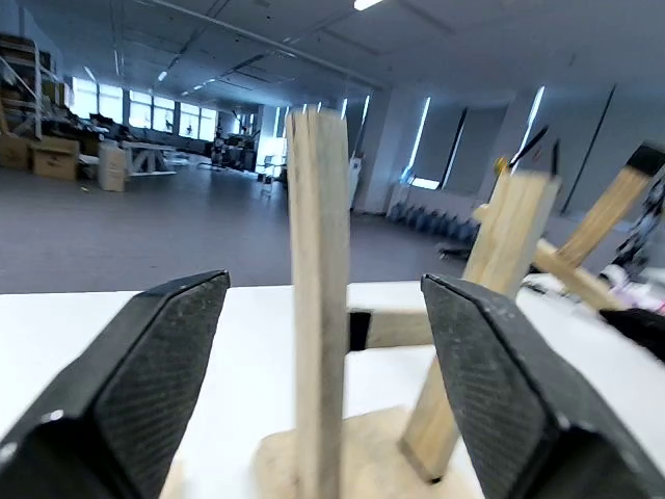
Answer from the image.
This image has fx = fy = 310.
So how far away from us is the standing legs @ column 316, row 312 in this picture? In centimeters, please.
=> 15.1 centimeters, roughly.
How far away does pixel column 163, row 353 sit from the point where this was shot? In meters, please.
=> About 0.065 meters.
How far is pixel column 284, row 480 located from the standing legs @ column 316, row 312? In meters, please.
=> 0.127 meters or so.
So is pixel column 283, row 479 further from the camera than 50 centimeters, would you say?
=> no
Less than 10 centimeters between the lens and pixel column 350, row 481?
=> no
